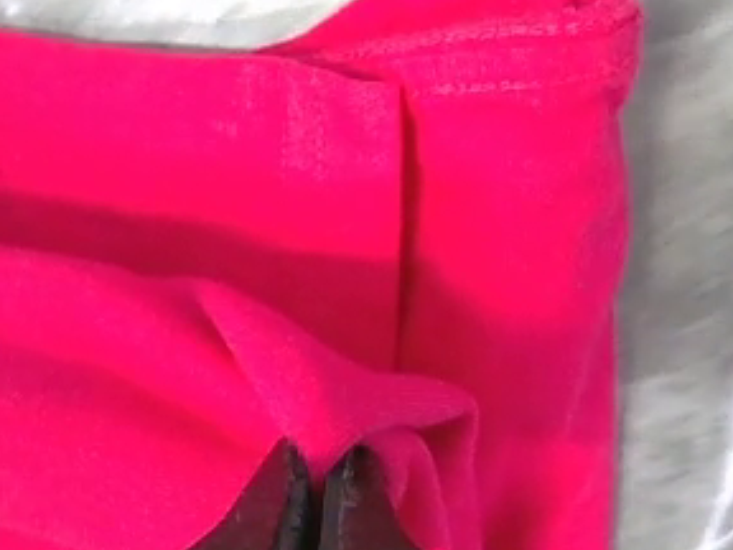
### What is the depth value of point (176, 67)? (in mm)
Depth: 188 mm.

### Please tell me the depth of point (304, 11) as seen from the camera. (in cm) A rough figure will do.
Point (304, 11) sits about 19 cm away.

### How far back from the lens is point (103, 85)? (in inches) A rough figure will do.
It's roughly 8 in from the lens.

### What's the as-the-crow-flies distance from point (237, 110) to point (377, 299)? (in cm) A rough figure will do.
Around 4 cm.

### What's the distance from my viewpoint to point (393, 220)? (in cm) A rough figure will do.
Its depth is about 18 cm.

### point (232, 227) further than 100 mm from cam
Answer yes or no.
Yes.

